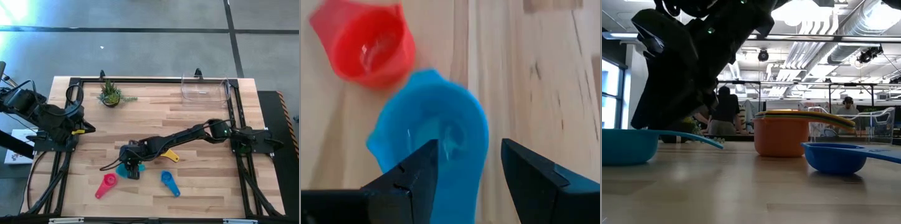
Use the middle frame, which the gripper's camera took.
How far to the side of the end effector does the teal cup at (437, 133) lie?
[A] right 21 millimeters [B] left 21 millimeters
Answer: [B]
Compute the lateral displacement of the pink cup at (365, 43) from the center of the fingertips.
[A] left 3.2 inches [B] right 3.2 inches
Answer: [A]
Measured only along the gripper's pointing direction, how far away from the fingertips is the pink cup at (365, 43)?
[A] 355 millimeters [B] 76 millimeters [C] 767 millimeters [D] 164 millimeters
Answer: [B]
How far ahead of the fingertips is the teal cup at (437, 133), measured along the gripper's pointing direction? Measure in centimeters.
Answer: 3.0 centimeters.
